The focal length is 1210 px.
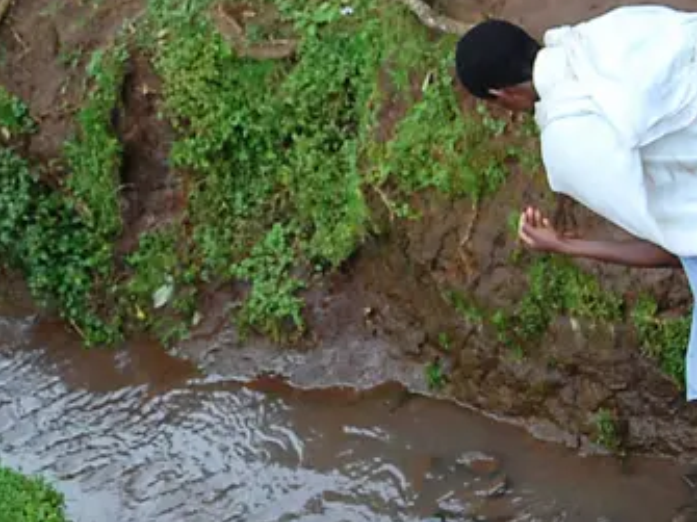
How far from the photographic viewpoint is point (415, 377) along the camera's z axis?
595 centimetres

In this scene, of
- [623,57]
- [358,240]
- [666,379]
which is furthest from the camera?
[358,240]

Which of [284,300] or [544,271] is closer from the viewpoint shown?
[544,271]

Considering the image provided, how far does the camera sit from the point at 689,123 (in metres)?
2.76

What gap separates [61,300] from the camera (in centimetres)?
717

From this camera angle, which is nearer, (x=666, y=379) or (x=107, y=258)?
(x=666, y=379)

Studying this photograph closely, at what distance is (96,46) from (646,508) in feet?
14.0

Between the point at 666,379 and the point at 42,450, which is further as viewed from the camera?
the point at 42,450

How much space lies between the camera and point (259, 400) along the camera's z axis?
6.23 m

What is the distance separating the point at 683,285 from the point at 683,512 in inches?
36.2

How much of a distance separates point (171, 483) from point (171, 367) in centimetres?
98

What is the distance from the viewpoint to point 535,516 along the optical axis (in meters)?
5.04

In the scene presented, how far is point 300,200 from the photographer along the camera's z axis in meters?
6.39

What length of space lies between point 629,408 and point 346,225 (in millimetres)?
1733

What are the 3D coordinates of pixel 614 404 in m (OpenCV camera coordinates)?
(1.16, 0.62, 5.22)

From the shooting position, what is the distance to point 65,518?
5448 millimetres

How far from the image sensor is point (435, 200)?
571 centimetres

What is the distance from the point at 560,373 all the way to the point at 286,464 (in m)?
1.39

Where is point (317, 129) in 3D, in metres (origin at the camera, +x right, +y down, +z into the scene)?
(-0.16, -0.68, 6.31)

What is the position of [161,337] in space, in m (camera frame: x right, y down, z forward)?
(-1.05, 0.43, 6.78)

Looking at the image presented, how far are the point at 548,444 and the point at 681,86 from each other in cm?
292

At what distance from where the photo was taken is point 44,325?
7.24m

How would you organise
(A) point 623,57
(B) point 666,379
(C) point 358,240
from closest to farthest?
(A) point 623,57
(B) point 666,379
(C) point 358,240
